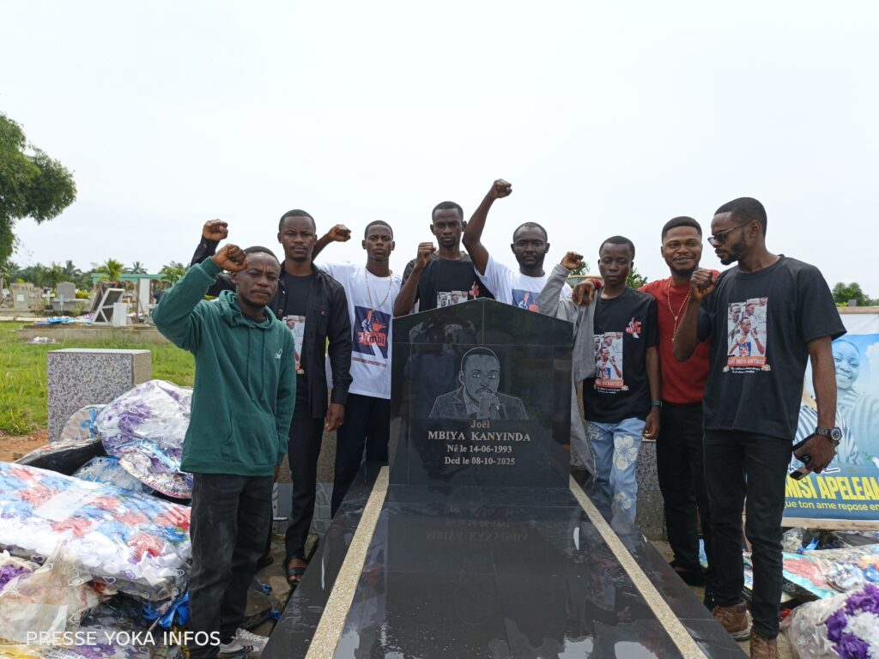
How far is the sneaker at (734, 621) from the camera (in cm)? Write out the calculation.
Edges: (712, 614), (749, 614)
Physical span across the line of sight: about 14.4 cm
Apparent span = 749 - 712 = 37 px
Focal length: about 580 px
Depth = focal length * physical span / apparent span = 580 * 14.4 / 37 = 225.7 cm
